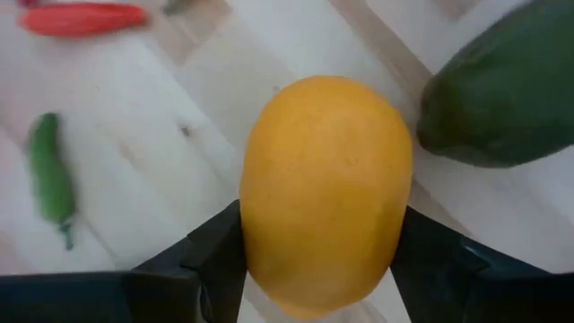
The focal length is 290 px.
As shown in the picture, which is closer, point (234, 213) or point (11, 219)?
point (234, 213)

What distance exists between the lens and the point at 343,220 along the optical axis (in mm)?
81

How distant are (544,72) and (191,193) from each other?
145mm

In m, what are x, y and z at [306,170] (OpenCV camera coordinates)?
(0.005, 0.001, 0.080)

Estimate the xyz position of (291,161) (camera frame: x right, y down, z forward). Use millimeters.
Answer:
(1, -1, 81)

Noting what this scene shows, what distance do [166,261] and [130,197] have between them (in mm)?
106

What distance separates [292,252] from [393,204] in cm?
3.2

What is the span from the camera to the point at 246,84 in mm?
139

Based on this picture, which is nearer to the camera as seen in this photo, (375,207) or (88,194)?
(375,207)

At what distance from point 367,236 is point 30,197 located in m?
0.185

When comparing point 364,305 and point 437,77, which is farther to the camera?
point 364,305

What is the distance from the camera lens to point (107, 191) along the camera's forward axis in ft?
0.504

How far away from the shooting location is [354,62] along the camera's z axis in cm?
13.1

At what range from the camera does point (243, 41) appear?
5.43 inches

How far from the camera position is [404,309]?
0.134 metres

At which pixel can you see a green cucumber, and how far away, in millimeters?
(507, 90), 87 millimeters

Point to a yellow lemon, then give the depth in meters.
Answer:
(325, 194), 0.080 meters

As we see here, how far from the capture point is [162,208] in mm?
149

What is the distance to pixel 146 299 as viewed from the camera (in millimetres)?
41
